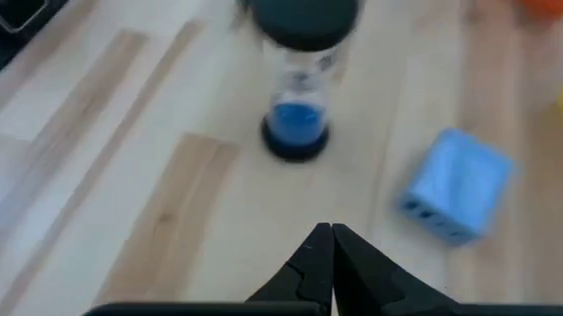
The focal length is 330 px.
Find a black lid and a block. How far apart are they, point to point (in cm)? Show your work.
Black lid: at (308, 25), depth ≈ 12.5 cm
Block: at (451, 198), depth ≈ 17.6 cm
Difference in the image plane ≈ 10.5 cm
Depth difference = 17.6 − 12.5 = 5.1 cm
Straight-line distance = √(difference in the image plane² + depth difference²) = √(10.5² + 5.1²) = 11.7 cm
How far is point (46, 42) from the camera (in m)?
0.240
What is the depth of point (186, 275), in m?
0.174
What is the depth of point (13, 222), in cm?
18.0
